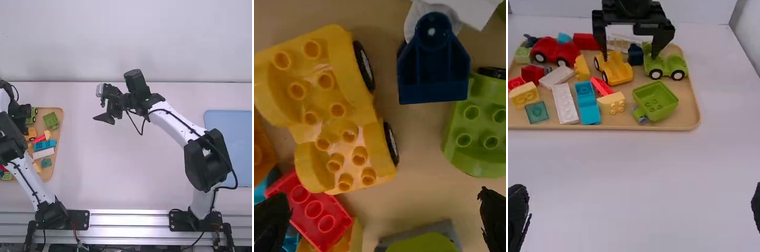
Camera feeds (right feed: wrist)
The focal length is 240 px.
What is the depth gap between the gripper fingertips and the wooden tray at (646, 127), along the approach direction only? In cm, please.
29.0
